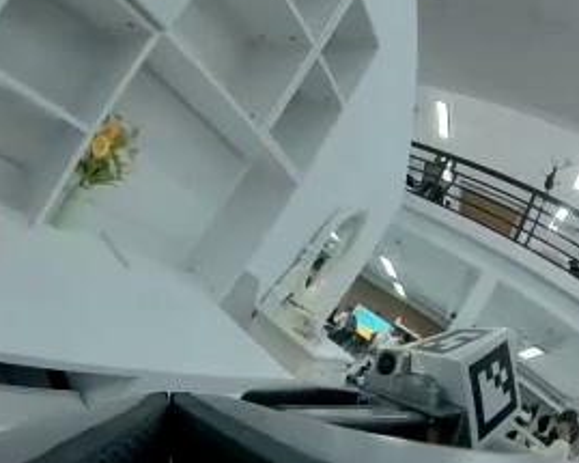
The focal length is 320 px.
### Between the spot at 311,214 and the spot at 399,121, which is at greater depth?
the spot at 399,121

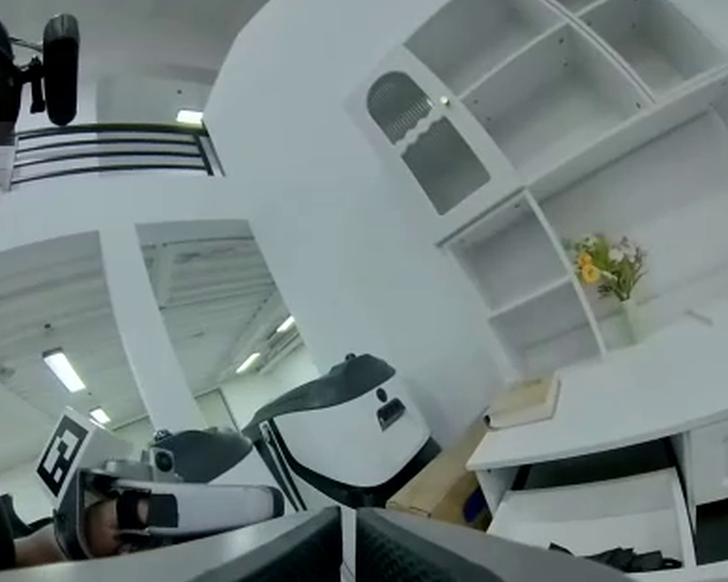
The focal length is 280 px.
### Between the spot at 509,238 and the spot at 350,251, which is at greater depth?
the spot at 350,251

